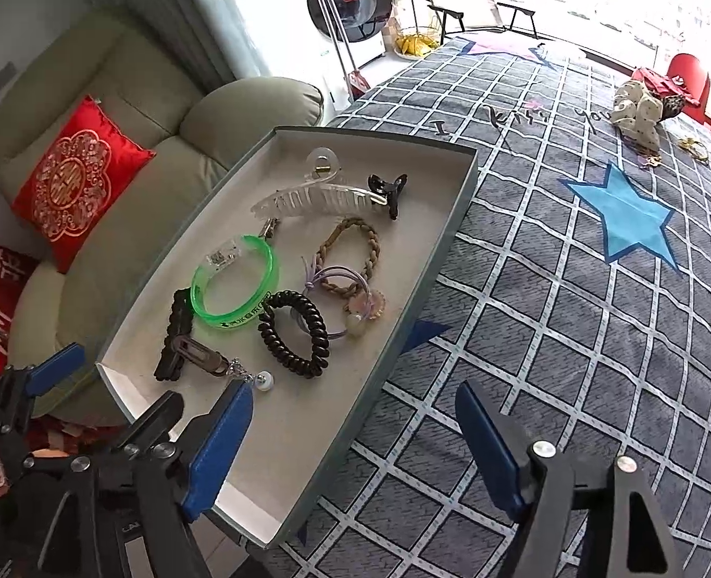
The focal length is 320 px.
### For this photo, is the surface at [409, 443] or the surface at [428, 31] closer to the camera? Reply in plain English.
The surface at [409, 443] is closest.

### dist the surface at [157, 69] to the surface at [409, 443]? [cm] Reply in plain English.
Around 113.7 centimeters.

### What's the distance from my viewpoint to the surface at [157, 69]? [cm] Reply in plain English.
68.1 centimeters from the camera.

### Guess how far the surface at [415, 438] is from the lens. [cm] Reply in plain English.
Its depth is about 16.1 centimeters.

